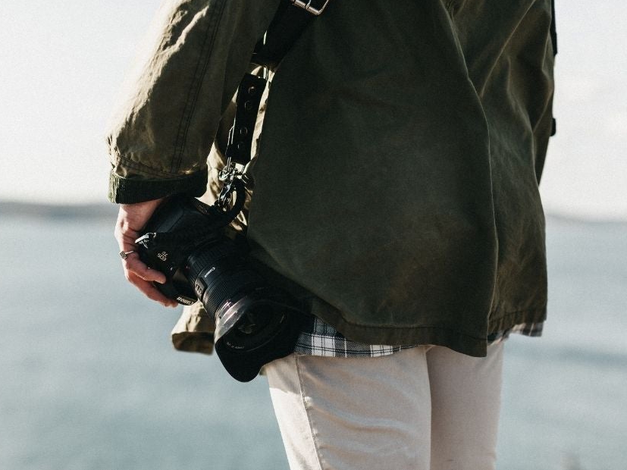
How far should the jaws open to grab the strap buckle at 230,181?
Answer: About 0.027 meters.
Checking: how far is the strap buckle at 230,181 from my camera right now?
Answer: About 1.124 meters.
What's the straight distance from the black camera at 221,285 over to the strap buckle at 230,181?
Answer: About 0.126 meters.
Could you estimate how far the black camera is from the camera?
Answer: About 1.063 meters.
